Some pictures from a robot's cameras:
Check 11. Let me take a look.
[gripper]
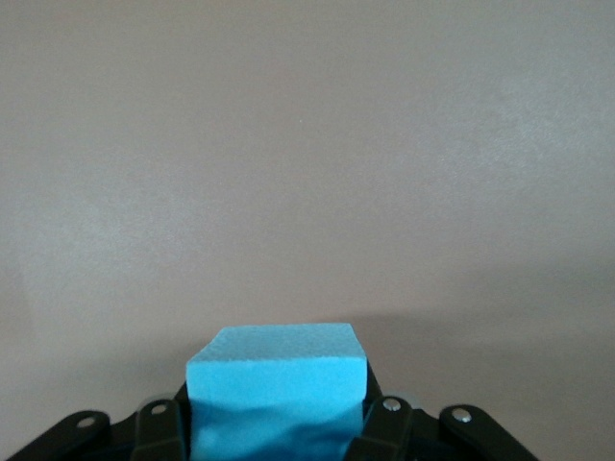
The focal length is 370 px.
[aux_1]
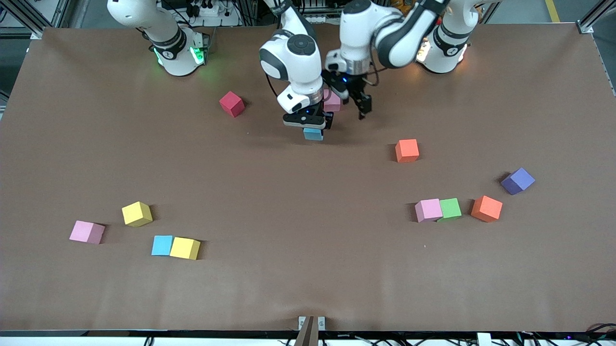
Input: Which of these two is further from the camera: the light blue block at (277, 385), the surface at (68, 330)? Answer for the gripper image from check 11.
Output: surface at (68, 330)
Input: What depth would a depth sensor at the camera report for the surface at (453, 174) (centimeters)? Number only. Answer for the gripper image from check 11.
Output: 24.0
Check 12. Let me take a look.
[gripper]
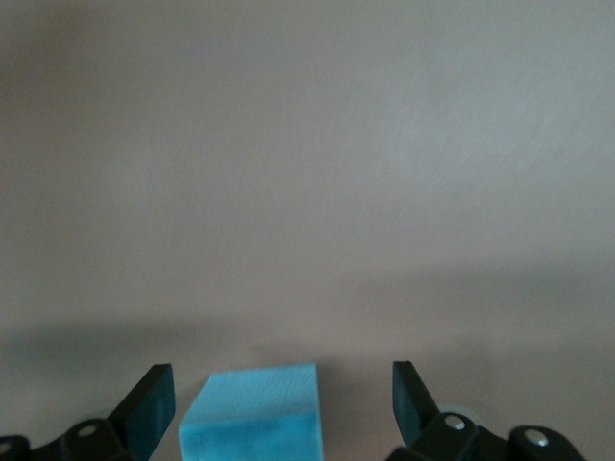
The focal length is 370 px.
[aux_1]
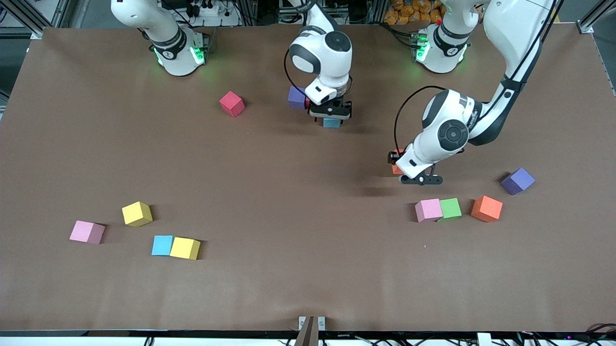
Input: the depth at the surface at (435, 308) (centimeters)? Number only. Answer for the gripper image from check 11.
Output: 23.7
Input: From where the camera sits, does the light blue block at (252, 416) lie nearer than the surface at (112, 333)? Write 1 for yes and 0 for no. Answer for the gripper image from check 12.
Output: 1
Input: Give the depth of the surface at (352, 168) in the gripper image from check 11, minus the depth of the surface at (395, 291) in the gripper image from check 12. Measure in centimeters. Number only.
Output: 3.3
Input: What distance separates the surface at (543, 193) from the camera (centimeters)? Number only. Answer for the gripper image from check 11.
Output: 23.3
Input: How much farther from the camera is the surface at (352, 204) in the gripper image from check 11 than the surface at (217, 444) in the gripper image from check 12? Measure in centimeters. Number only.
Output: 9.4
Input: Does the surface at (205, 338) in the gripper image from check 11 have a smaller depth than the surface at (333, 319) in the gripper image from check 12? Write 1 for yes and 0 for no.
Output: 0
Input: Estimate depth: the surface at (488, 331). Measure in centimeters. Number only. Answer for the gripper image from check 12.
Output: 21.5
